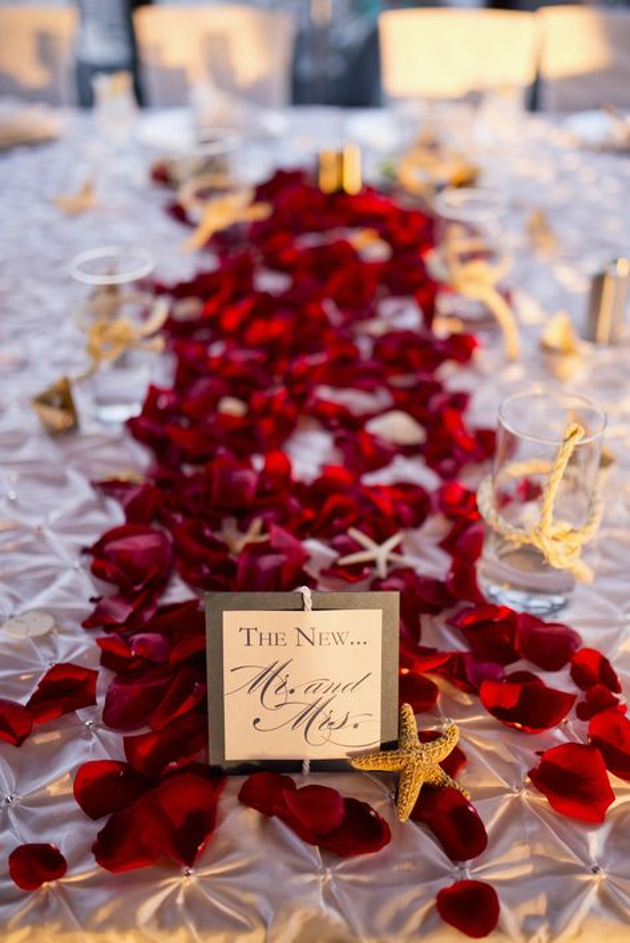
- How long is the glass votive holder at <532, 496>? Roughly is fine.
- 5 inches end to end.
- the cream paper card at <301, 678> how wide
Roughly is fine.
- Something like 4 inches.
- Is the gray card border at <297, 604> more than 6 inches in width?
- No
